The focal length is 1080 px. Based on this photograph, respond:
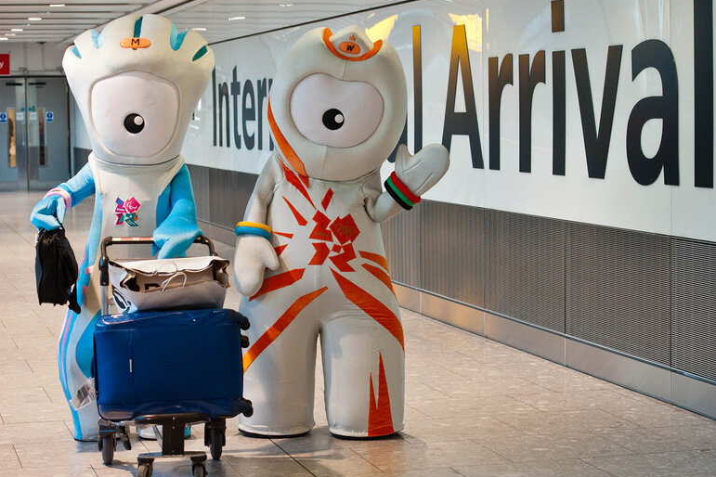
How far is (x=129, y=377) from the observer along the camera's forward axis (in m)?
4.48

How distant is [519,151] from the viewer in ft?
24.7

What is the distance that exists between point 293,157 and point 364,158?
35 centimetres

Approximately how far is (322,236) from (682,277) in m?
2.08

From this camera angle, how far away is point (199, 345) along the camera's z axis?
454 cm

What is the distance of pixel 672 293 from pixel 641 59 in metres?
1.34

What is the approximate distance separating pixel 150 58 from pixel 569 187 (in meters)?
2.92

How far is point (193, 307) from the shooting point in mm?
4707

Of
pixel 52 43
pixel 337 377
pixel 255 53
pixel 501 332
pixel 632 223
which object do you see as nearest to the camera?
pixel 337 377

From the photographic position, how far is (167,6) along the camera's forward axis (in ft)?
49.2

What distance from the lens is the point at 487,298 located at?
26.7ft

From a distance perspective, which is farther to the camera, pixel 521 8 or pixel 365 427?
pixel 521 8

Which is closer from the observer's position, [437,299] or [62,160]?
[437,299]

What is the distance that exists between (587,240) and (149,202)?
2.87 m

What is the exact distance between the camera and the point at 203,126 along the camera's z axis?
15250 mm

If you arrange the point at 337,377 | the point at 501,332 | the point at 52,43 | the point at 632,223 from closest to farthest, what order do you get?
the point at 337,377, the point at 632,223, the point at 501,332, the point at 52,43

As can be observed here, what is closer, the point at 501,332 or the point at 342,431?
the point at 342,431

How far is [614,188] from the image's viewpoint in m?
6.46

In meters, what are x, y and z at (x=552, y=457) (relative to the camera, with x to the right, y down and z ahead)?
(0.92, 1.04, 5.11)

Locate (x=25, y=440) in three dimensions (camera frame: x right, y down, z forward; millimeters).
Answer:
(-1673, 1016, 5438)

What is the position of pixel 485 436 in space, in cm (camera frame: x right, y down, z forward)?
(65, 101, 548)

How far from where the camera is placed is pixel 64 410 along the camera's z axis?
19.7 ft

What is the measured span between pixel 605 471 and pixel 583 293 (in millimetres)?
2169
